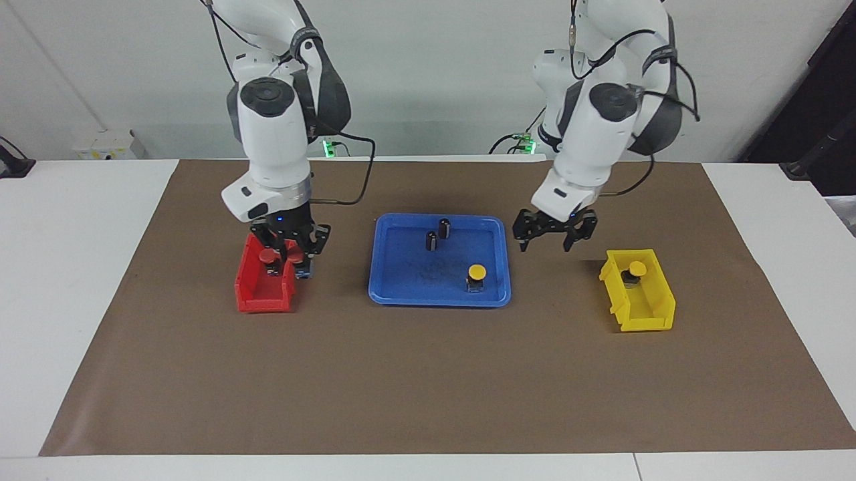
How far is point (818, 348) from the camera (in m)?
0.928
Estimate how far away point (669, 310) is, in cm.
91.2
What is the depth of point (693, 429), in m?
0.818
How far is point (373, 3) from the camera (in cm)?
146.3
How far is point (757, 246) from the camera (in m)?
1.090
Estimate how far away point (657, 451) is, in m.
0.791
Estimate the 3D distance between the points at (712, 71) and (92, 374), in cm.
231.7
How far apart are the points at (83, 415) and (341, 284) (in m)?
0.558
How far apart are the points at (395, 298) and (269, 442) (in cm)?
37.8
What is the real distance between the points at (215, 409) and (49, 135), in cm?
183.2
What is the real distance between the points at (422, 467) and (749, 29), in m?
1.957
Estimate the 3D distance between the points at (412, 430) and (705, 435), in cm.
57.8
